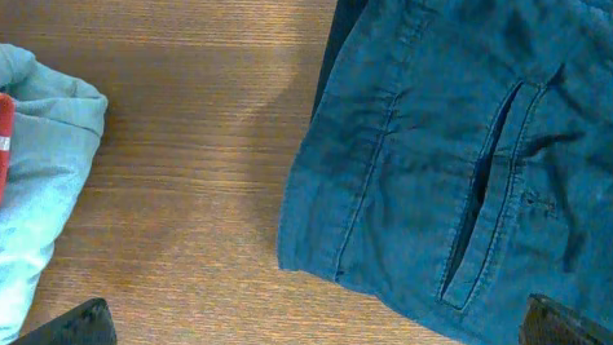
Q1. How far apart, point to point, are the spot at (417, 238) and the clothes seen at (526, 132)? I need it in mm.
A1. 87 mm

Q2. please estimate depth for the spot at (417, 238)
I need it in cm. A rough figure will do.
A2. 21 cm

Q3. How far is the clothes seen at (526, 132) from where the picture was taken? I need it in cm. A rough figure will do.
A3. 23 cm

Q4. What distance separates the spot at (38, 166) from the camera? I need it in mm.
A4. 243 mm

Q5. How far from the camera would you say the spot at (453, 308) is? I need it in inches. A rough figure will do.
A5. 8 in

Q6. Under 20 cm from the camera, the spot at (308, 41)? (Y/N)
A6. N

